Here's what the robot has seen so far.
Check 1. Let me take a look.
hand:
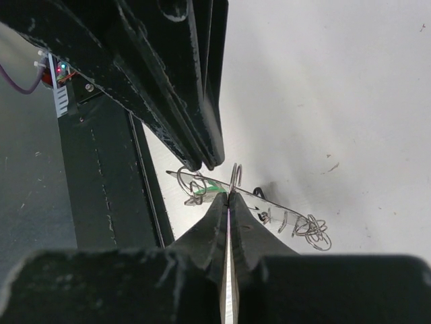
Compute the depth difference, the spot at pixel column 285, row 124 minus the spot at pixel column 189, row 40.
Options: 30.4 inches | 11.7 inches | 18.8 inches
11.7 inches
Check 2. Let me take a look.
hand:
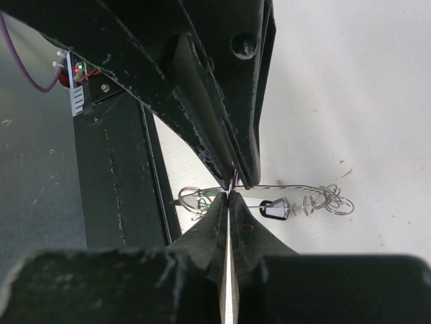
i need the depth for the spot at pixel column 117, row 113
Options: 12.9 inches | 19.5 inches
19.5 inches
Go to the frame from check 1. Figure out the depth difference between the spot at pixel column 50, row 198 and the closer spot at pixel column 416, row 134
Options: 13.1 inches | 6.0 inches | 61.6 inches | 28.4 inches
6.0 inches
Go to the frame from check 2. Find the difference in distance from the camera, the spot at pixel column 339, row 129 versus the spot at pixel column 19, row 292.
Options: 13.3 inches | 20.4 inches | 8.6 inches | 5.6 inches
13.3 inches
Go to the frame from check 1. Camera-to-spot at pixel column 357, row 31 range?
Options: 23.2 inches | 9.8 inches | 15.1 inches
15.1 inches
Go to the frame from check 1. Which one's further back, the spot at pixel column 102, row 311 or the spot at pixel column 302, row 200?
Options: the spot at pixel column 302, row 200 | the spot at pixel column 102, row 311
the spot at pixel column 302, row 200
